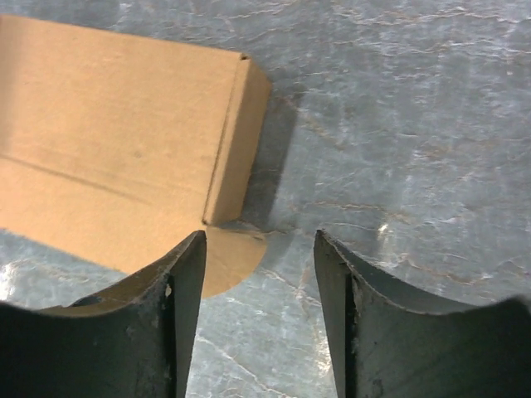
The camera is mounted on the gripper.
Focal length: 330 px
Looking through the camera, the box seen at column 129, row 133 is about 7.3 inches away.
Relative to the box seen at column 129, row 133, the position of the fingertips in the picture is lower.
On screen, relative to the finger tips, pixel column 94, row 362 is lower.
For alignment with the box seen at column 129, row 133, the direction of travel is left.
